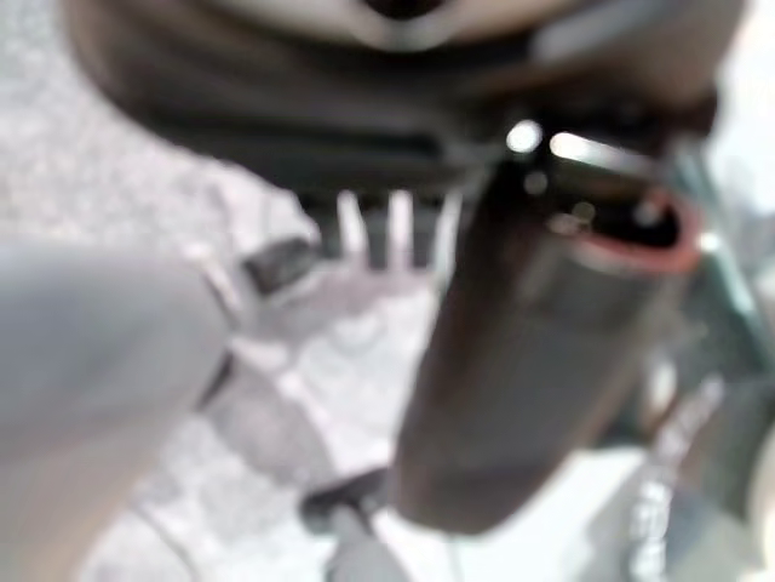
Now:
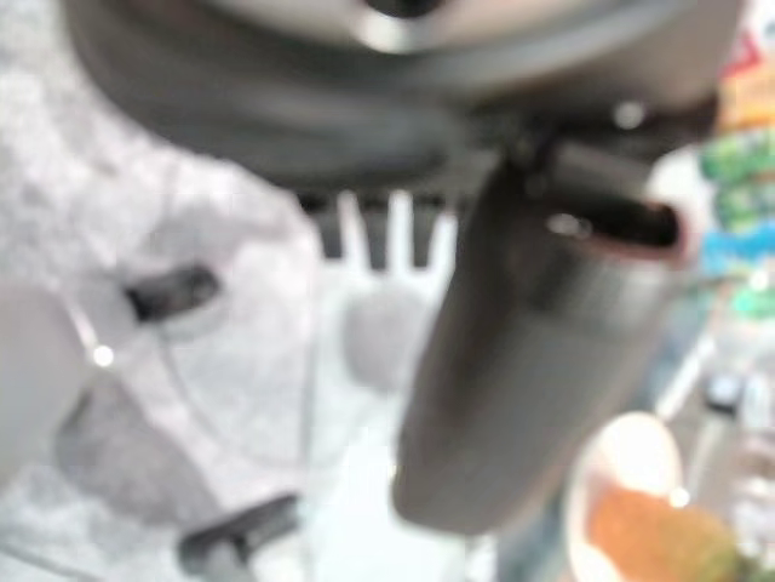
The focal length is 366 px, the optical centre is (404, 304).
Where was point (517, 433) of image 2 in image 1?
on the gripper
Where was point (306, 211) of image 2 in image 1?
on the gripper
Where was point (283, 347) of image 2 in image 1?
[387, 315]
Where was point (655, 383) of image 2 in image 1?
out of view
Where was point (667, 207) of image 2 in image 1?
on the gripper
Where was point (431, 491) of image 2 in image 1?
on the gripper
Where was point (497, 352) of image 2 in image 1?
on the gripper
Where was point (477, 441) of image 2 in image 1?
on the gripper
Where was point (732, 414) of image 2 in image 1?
out of view
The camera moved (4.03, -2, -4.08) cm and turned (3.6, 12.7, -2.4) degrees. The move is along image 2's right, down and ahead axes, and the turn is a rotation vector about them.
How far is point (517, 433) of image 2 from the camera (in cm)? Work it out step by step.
In image 1: it moves with the camera, so can't triangulate
Estimated depth ≈ 6.7 cm
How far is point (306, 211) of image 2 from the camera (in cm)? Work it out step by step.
In image 1: it moves with the camera, so can't triangulate
Estimated depth ≈ 13.6 cm
